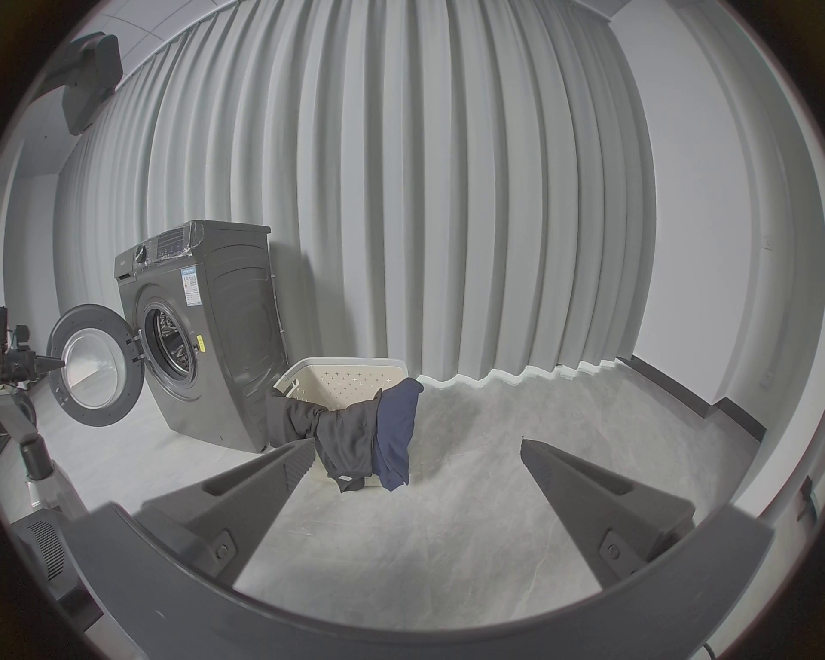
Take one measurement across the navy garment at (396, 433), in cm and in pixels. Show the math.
Real size ~ 8.3 cm
Edge pixels: (376, 430), (412, 436)
Apparent size = sqrt((412 - 376)**2 + (436 - 430)**2) = 36 px
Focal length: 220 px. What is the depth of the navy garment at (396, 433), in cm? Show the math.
Distance = focal length * real size / apparent size = 220 * 8.3 / 36 = 50.7 cm
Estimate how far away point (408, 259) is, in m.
0.983
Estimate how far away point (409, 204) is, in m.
0.899
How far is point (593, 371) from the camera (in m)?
1.225
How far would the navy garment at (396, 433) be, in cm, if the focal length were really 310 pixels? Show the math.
Distance = focal length * real size / apparent size = 310 * 8.3 / 36 = 71.5 cm
